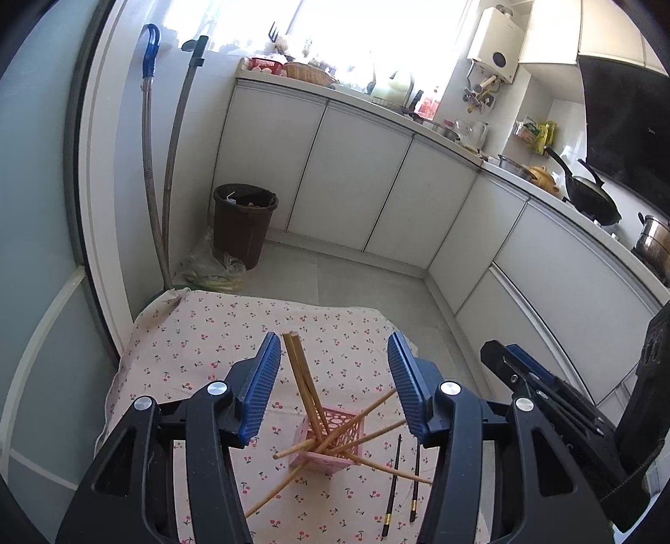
Prompt: what is distance of pixel (390, 180) to the camera
Response: Its depth is about 112.5 centimeters.

Prompt: Pixel (278, 468) is how far from pixel (299, 88)?
Response: It comes to 116.6 centimeters.

Prompt: Calculate the distance from pixel (548, 313) to pixel (306, 238).
Response: ~109.9 centimeters

